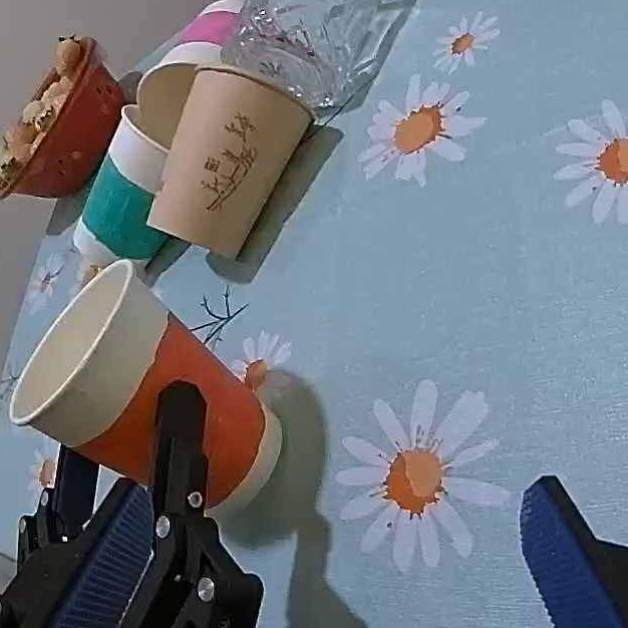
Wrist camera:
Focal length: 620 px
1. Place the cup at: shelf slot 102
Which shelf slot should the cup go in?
The cup should go in shelf slot 102.
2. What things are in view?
Paper cups, a bowl of food, a clear glass-like item, a floral tablecloth, gripper parts
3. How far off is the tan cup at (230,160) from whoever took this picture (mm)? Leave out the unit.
284
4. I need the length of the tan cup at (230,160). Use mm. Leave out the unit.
86
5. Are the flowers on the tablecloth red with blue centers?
No, the flowers have white petals and orange centers.
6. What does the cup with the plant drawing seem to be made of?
It seems to be made of paper.
